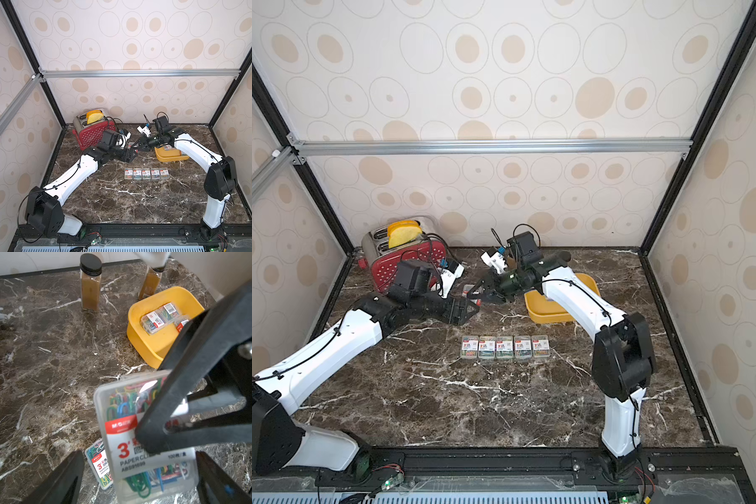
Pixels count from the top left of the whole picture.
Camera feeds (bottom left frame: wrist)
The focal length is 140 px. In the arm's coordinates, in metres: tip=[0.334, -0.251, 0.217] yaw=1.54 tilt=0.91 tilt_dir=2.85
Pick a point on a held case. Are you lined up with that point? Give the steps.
Held case: at (134, 426)
Going straight down, the gripper lands at: (137, 457)
Offset right in the picture ~ -0.010 m
Offset up in the picture ~ 0.016 m
Picture right, in the arm's axes = (cos(yaw), sin(yaw)) = (cos(1.54), sin(1.54)) = (0.031, 1.000)
Picture up, in the arm's axes = (-sin(yaw), cos(yaw)) = (-1.000, 0.031)
Move = offset right * picture right + offset up * picture up = -0.010 * (0.031, 1.000) + 0.016 * (-1.000, 0.031) = (-0.016, -0.010) m
New position = tip + move = (0.334, -0.251) + (-0.016, -0.010) = (0.318, -0.261) m
Length of the move = sqrt((-0.016)**2 + (-0.010)**2) = 0.019 m
Lined up (within 0.02 m)? 0.019 < 0.02, so yes
